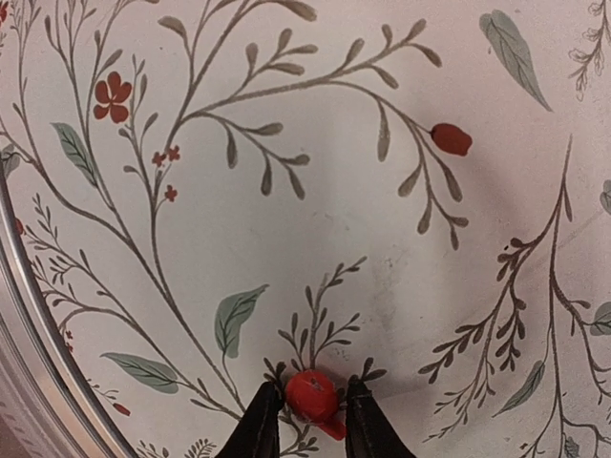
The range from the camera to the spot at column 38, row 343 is 106 millimetres.
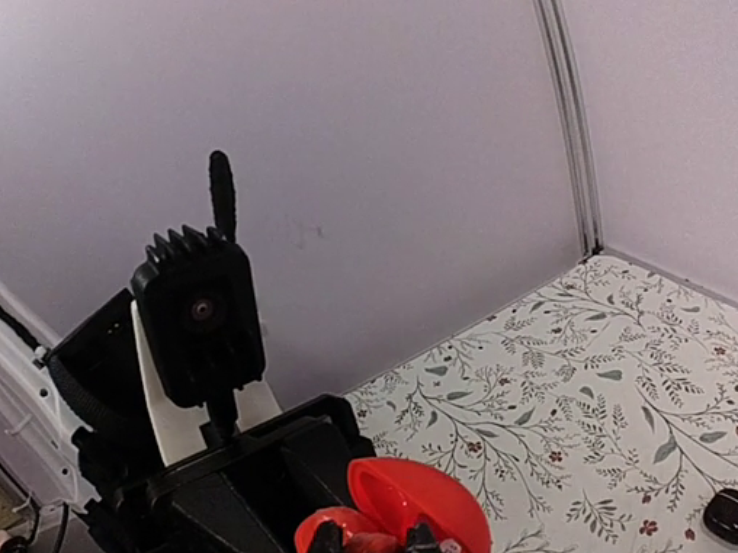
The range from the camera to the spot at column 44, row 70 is 452 millimetres.
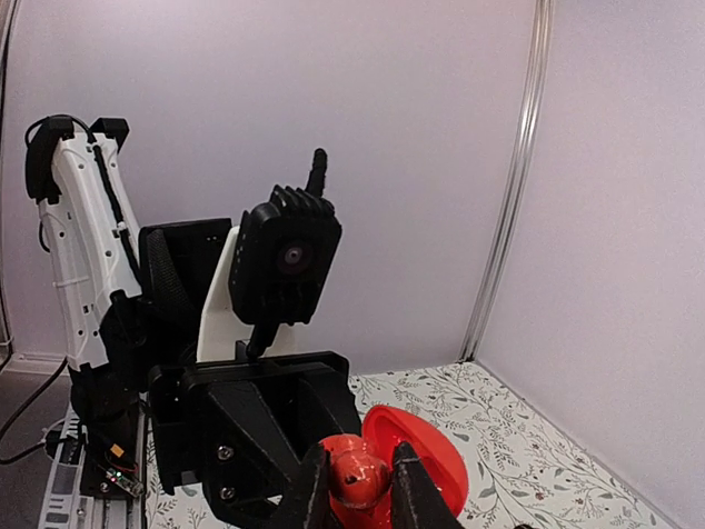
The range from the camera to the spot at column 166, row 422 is 140 millimetres.
